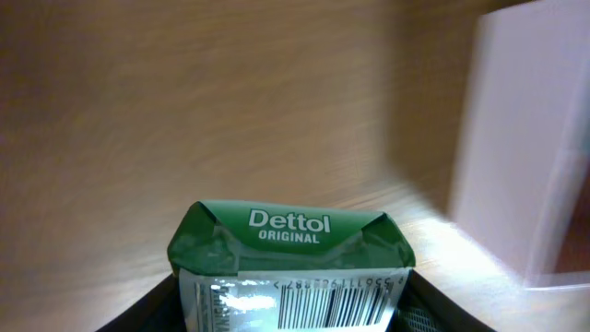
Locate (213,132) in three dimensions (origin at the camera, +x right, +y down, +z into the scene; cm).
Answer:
(-6.7, -2.8, 24.2)

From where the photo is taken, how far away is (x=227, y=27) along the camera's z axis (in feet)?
0.727

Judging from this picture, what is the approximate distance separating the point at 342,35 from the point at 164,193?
0.637ft

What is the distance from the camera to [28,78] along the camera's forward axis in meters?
0.214

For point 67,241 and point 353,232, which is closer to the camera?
point 353,232

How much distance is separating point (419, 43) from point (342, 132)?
95 millimetres

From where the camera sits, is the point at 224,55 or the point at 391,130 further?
the point at 391,130

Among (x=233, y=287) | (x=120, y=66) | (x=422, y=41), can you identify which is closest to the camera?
(x=233, y=287)

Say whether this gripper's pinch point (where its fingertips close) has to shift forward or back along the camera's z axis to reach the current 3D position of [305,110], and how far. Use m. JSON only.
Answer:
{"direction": "forward", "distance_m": 0.152}

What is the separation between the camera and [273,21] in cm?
22.5

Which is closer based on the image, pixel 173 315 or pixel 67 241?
pixel 173 315

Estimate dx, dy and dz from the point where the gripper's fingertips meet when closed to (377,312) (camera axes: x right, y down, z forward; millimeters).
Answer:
(21, 2, -22)

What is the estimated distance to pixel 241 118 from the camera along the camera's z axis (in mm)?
242

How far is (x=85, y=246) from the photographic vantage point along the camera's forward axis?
0.256 metres

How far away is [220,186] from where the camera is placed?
10.09 inches

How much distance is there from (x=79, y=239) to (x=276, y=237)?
0.262 metres

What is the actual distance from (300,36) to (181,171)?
145 millimetres

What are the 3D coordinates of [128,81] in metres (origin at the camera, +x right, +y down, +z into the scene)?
(-0.126, -0.064, 0.223)

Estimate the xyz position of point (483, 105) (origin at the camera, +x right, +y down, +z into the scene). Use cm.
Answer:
(14.5, -4.8, 23.1)

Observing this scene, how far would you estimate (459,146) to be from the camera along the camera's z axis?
10.80 inches

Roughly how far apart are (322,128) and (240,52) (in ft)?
0.291

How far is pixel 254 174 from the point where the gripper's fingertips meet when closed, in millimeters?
168

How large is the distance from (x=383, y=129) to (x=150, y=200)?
20.9cm

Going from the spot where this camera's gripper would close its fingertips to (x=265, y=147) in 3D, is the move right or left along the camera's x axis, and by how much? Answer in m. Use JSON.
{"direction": "left", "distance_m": 0.025}

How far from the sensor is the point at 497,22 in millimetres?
212

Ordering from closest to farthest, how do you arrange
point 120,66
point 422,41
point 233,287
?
point 233,287
point 120,66
point 422,41

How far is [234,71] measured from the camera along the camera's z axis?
0.231 meters
